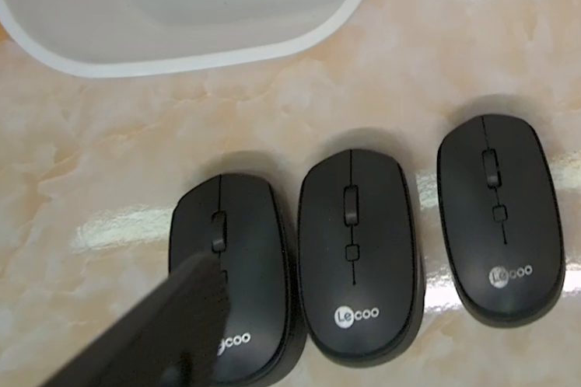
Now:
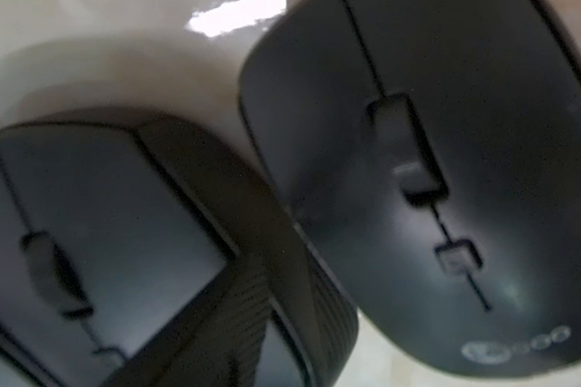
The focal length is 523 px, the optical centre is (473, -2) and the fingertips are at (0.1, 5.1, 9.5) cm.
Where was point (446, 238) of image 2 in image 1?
[497, 203]
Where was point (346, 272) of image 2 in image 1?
[451, 222]
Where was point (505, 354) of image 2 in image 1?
[506, 279]
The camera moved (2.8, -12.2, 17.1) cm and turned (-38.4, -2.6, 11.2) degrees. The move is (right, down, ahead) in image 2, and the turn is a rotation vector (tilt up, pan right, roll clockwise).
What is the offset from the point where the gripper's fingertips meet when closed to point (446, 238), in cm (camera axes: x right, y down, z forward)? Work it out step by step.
Match in image 1: (497, 203)
Lens distortion: small
Without the rotation = (497, 203) rotated by (38.4, 2.6, -11.2) degrees = (524, -171)
Disparity in y = -171 - 238 = -409 px
Pixels from centre = -171 - (-2) = -169 px
Depth = (focal length × move down - pixels from centre × move ahead) / disparity = (523 × (-12.2) - (-169) × 17.1) / (-409) = (-6380.6 - (-2889.9)) / (-409) = -3490.7 / (-409) = 8.5 cm
Right of the camera ≈ -0.4 cm
Down from the camera ≈ 3.7 cm
From the fingertips = (right, down, depth) - fingertips = (-0.4, 3.7, 8.5) - (0.1, 5.1, 9.5) = (-0.5, -1.4, -1.0) cm
Between the fingers? maybe
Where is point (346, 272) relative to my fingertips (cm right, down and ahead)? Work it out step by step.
Match in image 1: (451, 222)
Lens distortion: small
Without the rotation = (451, 222) rotated by (38.4, 2.6, -11.2) degrees = (483, -144)
Disparity in y = -144 - 272 = -416 px
Pixels from centre = -144 - (-2) = -142 px
Depth = (focal length × move down - pixels from centre × move ahead) / disparity = (523 × (-12.2) - (-142) × 17.1) / (-416) = (-6380.6 - (-2428.2)) / (-416) = -3952.4 / (-416) = 9.5 cm
Right of the camera ≈ -2.3 cm
Down from the camera ≈ 4.7 cm
From the fingertips = (right, down, depth) - fingertips = (-2.3, 4.7, 9.5) - (0.1, 5.1, 9.5) = (-2.4, -0.4, 0.0) cm
Between the fingers? maybe
